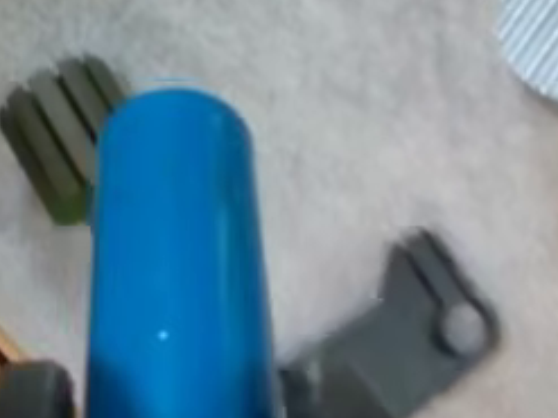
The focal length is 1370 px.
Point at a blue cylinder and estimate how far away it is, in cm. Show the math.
Location: (184, 394)
Opposite edges: (89, 347), (269, 335)
Apparent span = sqrt((269 - 89)^2 + (347 - 335)^2) = 180 px
True span ≈ 1.5 cm
Distance = focal length * true span / apparent span = 1370 * 1.5 / 180 = 11.4 cm
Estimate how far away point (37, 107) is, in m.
0.431
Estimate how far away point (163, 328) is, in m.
0.114
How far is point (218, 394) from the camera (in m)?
0.108
